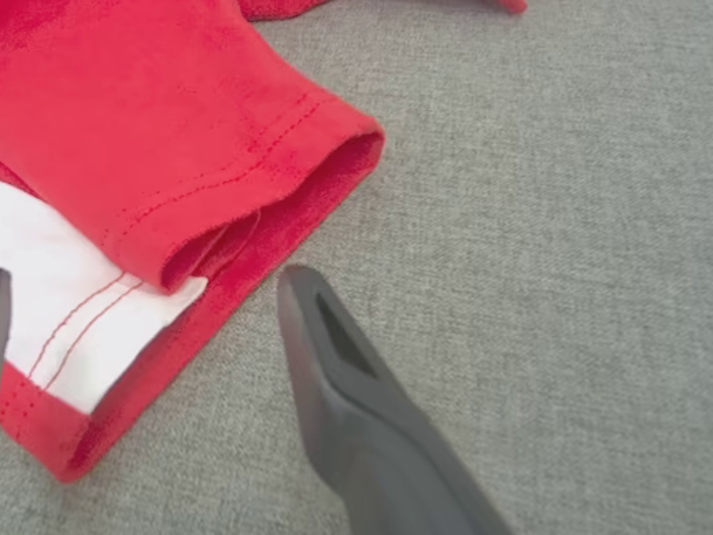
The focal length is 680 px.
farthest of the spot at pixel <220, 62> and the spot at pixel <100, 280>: the spot at pixel <220, 62>
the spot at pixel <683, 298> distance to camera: 16 cm
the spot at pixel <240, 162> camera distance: 16 cm
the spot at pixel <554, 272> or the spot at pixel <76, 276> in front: the spot at pixel <76, 276>
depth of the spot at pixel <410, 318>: 15 cm
